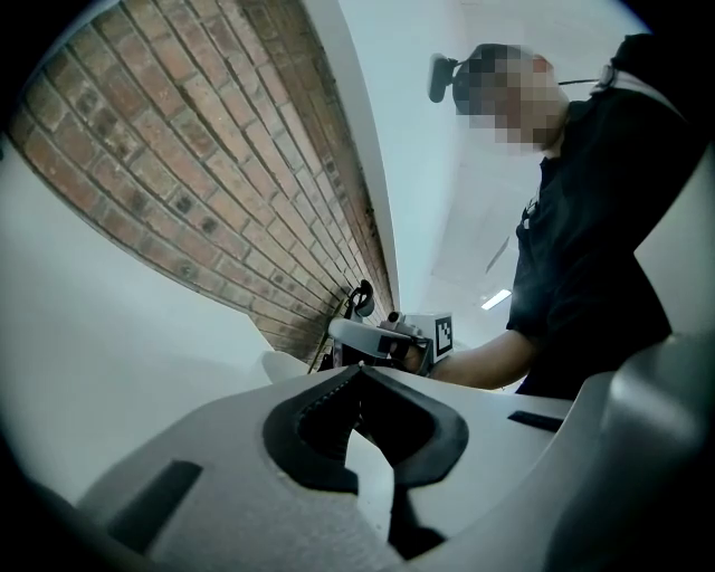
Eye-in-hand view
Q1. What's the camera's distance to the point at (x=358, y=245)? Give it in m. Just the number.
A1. 0.92

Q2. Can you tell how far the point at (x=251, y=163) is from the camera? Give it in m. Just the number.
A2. 0.33

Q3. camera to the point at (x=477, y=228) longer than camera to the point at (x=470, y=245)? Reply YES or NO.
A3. NO

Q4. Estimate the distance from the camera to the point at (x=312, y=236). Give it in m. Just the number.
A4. 0.62

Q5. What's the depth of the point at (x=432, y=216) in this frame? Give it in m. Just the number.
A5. 1.53

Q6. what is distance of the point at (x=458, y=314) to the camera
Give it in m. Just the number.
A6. 4.22

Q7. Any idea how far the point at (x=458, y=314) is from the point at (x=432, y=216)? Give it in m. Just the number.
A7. 3.68

